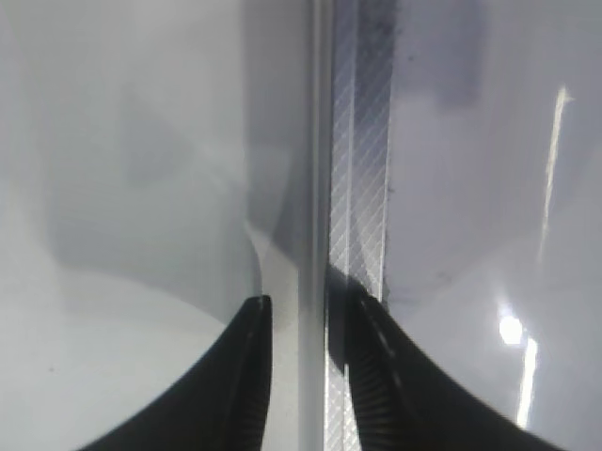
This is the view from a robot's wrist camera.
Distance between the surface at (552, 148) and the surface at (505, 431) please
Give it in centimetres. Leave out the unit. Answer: 7.6
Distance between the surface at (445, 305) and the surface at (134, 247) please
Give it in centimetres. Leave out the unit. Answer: 8.0
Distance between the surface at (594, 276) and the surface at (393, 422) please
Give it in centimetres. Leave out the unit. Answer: 8.8
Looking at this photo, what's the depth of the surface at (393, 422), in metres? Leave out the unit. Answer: 0.073
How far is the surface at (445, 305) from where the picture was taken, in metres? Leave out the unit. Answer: 0.121
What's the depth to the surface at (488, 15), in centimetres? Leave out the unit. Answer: 10.2
